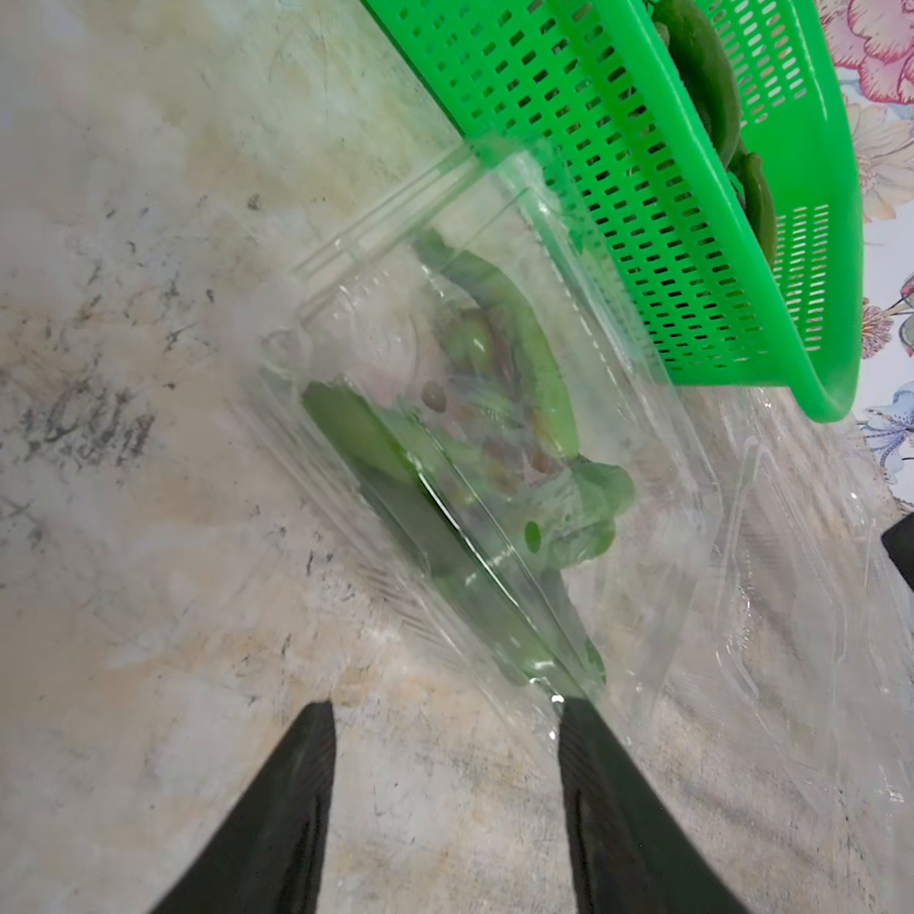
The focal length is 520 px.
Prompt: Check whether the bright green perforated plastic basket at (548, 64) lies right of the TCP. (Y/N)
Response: Y.

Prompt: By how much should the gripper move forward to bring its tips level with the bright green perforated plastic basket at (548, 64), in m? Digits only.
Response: 0.166

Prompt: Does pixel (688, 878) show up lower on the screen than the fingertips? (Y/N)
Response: Y.

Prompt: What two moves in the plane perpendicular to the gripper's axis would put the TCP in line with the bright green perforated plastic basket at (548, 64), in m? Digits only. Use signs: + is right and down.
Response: [0.036, -0.116]

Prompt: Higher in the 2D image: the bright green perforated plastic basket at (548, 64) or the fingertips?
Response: The bright green perforated plastic basket at (548, 64).

